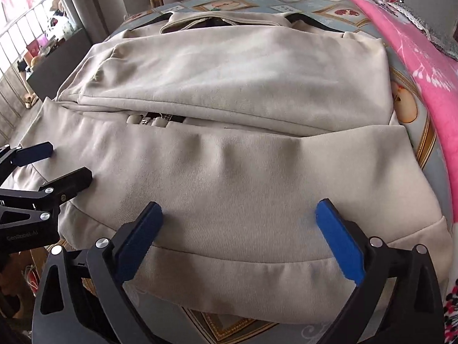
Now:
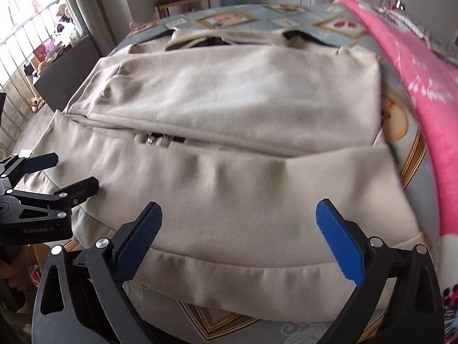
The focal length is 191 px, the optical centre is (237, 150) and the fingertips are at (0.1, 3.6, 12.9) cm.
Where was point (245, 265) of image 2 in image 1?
[261, 260]
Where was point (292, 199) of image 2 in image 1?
[310, 181]
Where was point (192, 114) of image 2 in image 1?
[192, 90]
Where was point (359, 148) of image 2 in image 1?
[377, 126]
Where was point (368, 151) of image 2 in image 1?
[386, 130]
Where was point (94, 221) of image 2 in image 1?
[81, 215]
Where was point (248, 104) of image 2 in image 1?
[255, 80]
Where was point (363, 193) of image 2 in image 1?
[385, 174]
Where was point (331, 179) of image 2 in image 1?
[350, 158]
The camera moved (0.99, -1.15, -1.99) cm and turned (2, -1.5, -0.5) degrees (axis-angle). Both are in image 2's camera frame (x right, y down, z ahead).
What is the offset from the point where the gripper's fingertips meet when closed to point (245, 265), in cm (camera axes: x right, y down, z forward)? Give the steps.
Match in image 1: (261, 260)
Lens distortion: large, but it mostly cancels out here
Corrected for the turn = (261, 260) rotated by (-2, 1.5, 0.5) degrees = (266, 270)
Disparity in x = 266 - 245 = 21 px
Pixels from centre = 266 - 237 = 29 px
Depth = (focal length * move right - pixels from centre * move ahead) / disparity = (191 * 0.99 - 29 * (-1.99)) / 21 = (189.09 - (-57.71)) / 21 = 246.8 / 21 = 11.8 cm
Right of the camera: about 0.6 cm
Down from the camera: about 8.1 cm
Offset = (right, down, depth) - fingertips = (0.6, 8.1, 11.8) - (0.1, 3.6, 12.9) = (0.5, 4.5, -1.1) cm
Between the fingers? no
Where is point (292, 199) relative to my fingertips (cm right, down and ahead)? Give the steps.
Match in image 1: (310, 181)
Lens distortion: small
Corrected for the turn = (310, 181) rotated by (-2, 1.5, 0.5) degrees = (316, 189)
Disparity in x = 316 - 292 = 24 px
Pixels from centre = 316 - 237 = 79 px
Depth = (focal length * move right - pixels from centre * move ahead) / disparity = (191 * 0.99 - 79 * (-1.99)) / 24 = (189.09 - (-157.21)) / 24 = 346.3 / 24 = 14.4 cm
Right of the camera: about 4.4 cm
Down from the camera: about 3.9 cm
Offset = (right, down, depth) - fingertips = (4.4, 3.9, 14.4) - (0.1, 3.6, 12.9) = (4.3, 0.3, 1.5) cm
Between the fingers? maybe
